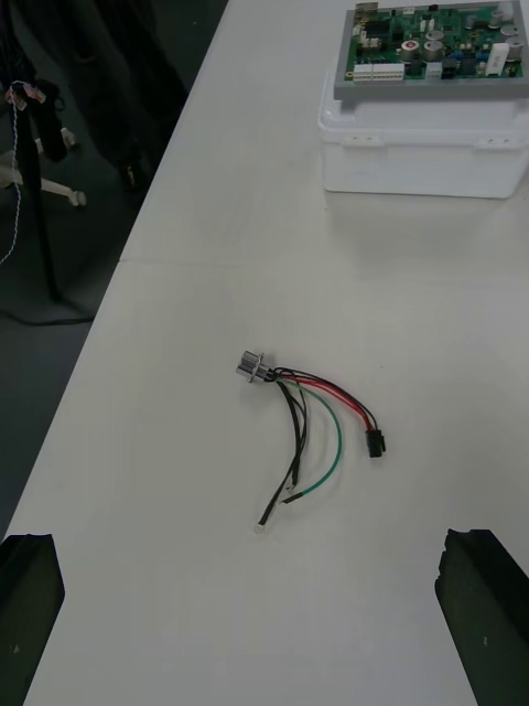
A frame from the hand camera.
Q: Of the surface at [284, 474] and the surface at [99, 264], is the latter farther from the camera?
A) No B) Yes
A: B) Yes
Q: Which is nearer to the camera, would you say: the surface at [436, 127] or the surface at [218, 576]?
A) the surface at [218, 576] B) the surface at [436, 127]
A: A) the surface at [218, 576]
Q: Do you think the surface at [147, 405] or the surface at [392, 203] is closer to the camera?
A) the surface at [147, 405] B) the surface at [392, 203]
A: A) the surface at [147, 405]
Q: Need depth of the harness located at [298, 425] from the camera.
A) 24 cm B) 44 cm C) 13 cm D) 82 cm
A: B) 44 cm
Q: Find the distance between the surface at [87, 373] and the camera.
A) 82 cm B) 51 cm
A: B) 51 cm
